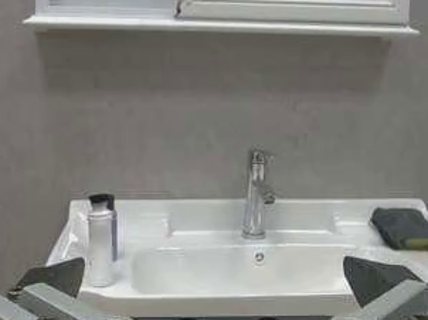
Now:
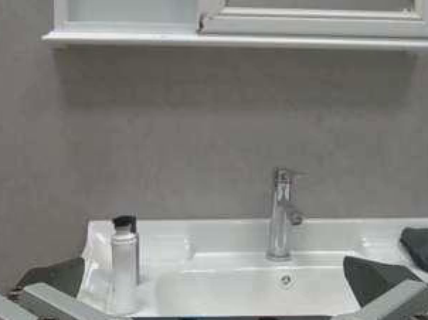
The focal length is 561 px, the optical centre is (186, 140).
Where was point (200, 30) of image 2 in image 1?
[178, 15]
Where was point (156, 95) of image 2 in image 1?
[136, 79]
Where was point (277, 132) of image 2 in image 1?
[253, 115]
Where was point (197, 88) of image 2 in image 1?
[176, 72]
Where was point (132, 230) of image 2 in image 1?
[109, 206]
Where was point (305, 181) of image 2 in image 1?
[279, 162]
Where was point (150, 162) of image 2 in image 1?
[131, 143]
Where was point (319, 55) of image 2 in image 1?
[295, 41]
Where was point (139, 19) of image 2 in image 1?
[119, 4]
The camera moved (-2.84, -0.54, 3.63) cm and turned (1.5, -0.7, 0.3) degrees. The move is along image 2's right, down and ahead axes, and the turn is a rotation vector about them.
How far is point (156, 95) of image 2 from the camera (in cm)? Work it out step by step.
Match in image 1: (136, 79)
Lens distortion: small
With the camera's turn undone = (136, 79) rotated by (-1.5, 0.7, -0.3) degrees = (143, 94)
Disparity in x = 143 − 156 = -13 px
Pixels from centre = 143 − 186 = -43 px
Depth = (focal length × move right − pixels from centre × move ahead) ÷ disparity = (561 × (-2.84) − (-43) × 3.63) ÷ (-13) = (-1593.24 − (-156.09)) ÷ (-13) = -1437.15 ÷ (-13) = 110.6 cm
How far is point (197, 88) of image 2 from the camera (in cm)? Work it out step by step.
Match in image 1: (176, 72)
Lens distortion: small
With the camera's turn undone = (176, 72) rotated by (-1.5, 0.7, -0.3) degrees = (183, 87)
Disparity in x = 183 − 197 = -14 px
Pixels from centre = 183 − 186 = -3 px
Depth = (focal length × move right − pixels from centre × move ahead) ÷ disparity = (561 × (-2.84) − (-3) × 3.63) ÷ (-14) = (-1593.24 − (-10.89)) ÷ (-14) = -1582.35 ÷ (-14) = 113.0 cm
